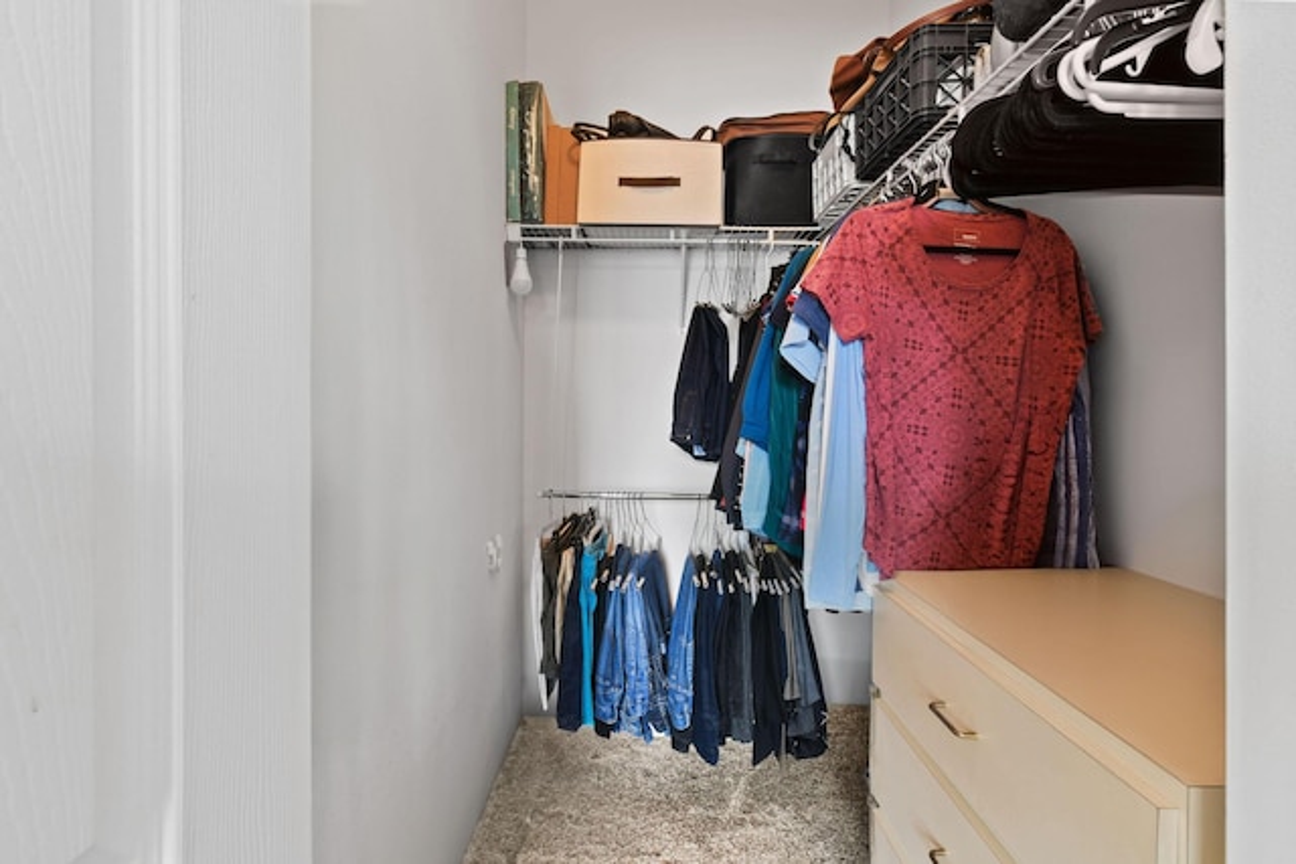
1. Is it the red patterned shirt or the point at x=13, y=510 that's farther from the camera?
The red patterned shirt is deeper.
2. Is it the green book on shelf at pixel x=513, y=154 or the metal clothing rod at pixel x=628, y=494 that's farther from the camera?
The metal clothing rod is deeper.
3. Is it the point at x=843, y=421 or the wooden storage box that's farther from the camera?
The wooden storage box is deeper.
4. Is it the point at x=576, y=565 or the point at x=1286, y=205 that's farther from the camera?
The point at x=576, y=565 is deeper.
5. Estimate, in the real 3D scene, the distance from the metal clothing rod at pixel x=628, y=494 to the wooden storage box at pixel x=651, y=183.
That's roughly 2.8 ft.
